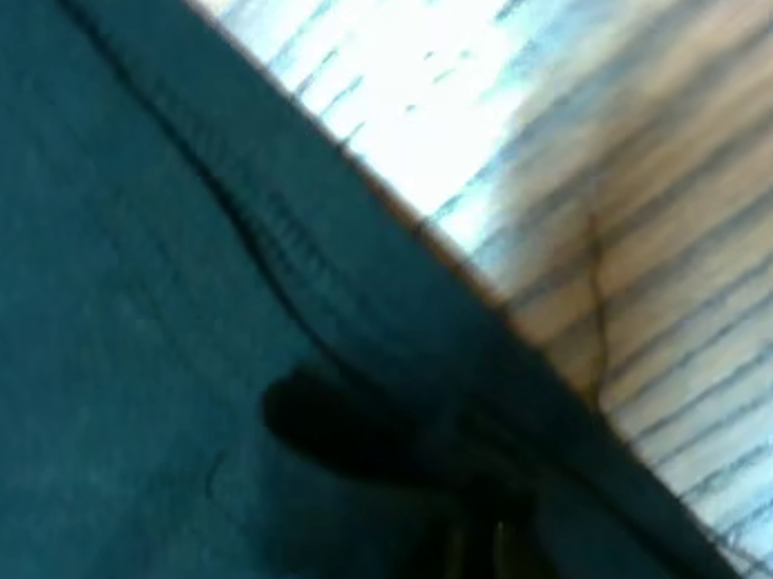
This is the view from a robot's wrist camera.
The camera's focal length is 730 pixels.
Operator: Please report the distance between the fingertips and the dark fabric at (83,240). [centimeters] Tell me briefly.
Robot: From the fingertips, the distance to the dark fabric at (83,240) comes to 8.0 centimeters.
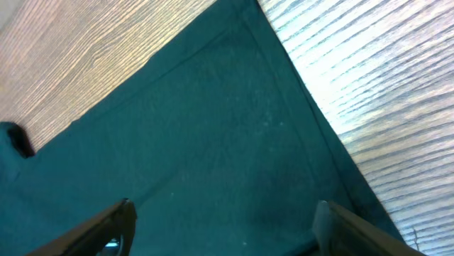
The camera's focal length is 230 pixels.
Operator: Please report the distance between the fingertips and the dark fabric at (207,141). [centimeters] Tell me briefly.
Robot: From the fingertips, the distance to the dark fabric at (207,141) comes to 14.4 centimeters.
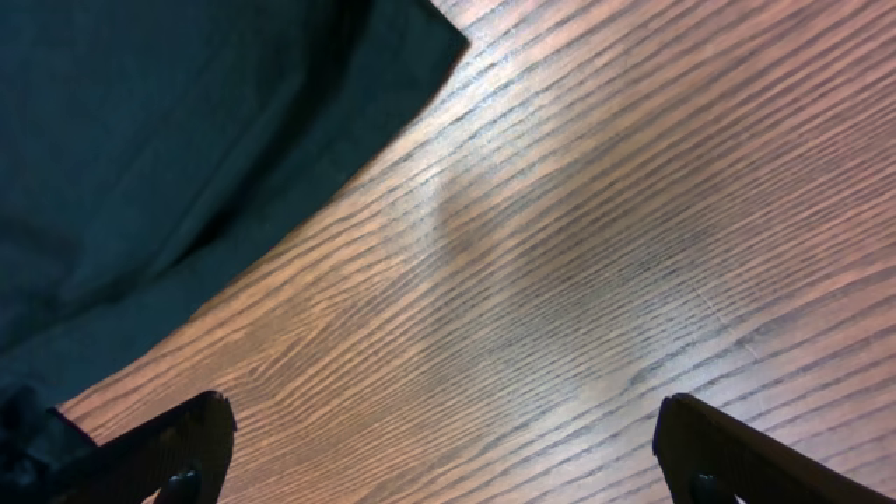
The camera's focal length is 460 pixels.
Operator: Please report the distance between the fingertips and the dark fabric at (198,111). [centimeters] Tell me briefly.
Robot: From the fingertips, the distance to the dark fabric at (198,111) comes to 19.5 centimeters.
